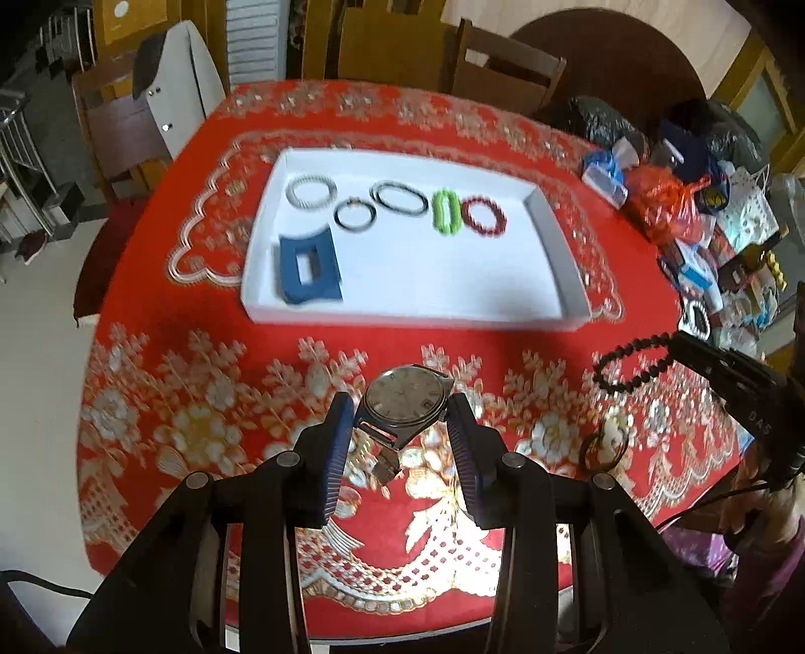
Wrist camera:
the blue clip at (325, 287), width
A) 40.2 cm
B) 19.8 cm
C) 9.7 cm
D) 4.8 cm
D)
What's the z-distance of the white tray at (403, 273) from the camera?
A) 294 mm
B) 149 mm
A)
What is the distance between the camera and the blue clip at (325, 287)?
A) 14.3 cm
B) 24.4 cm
B)
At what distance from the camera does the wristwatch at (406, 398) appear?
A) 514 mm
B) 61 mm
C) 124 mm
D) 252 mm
C)
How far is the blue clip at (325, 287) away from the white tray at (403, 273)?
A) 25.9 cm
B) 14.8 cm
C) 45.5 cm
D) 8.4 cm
D)
